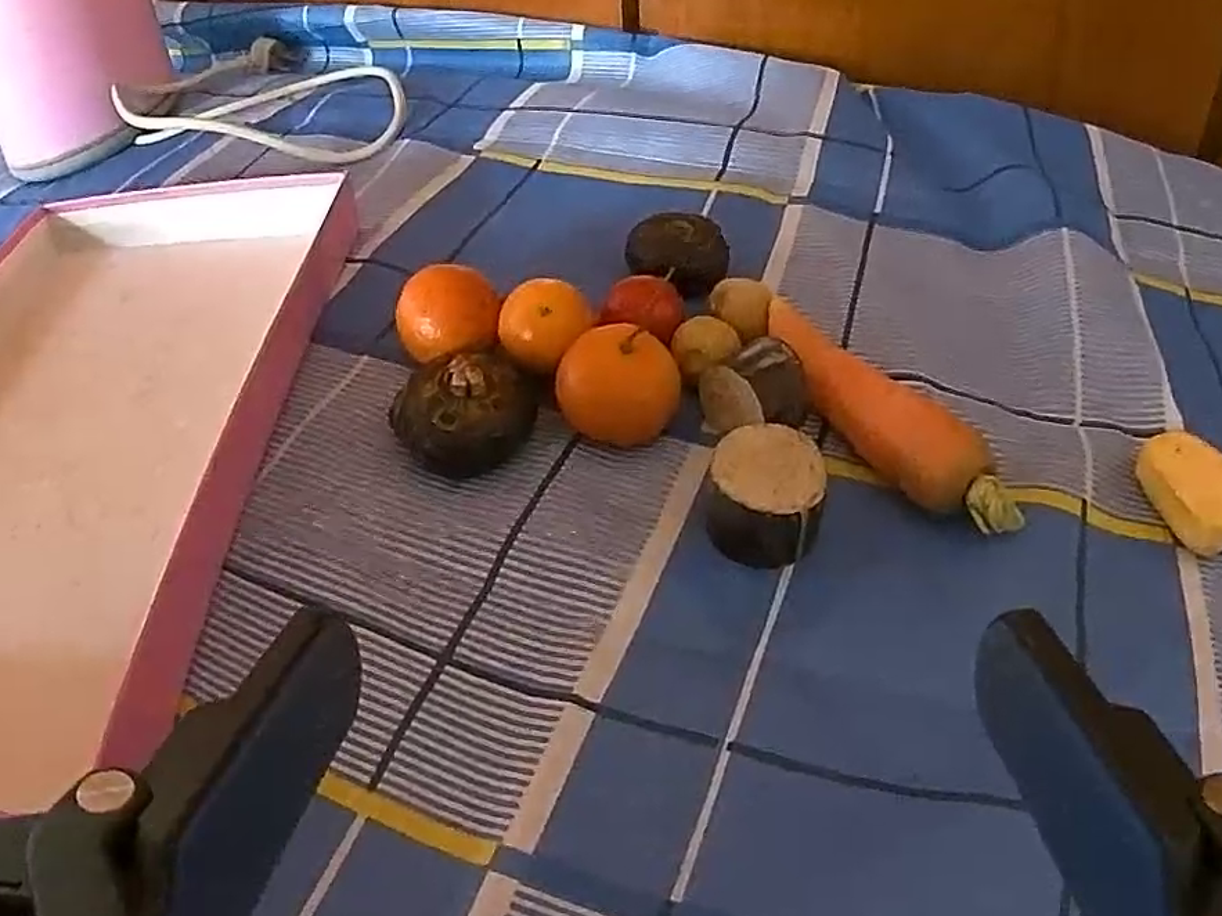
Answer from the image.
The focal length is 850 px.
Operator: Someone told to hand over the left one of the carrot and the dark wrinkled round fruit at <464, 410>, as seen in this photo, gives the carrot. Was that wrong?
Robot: Yes
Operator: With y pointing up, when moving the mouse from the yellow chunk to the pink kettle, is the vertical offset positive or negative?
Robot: Positive
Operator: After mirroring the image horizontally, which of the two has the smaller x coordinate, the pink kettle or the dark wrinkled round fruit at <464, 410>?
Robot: The dark wrinkled round fruit
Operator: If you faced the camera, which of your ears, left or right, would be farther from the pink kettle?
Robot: Left
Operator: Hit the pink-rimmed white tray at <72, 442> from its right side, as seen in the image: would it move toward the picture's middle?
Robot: No
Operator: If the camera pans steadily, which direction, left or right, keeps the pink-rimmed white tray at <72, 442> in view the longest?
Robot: Left
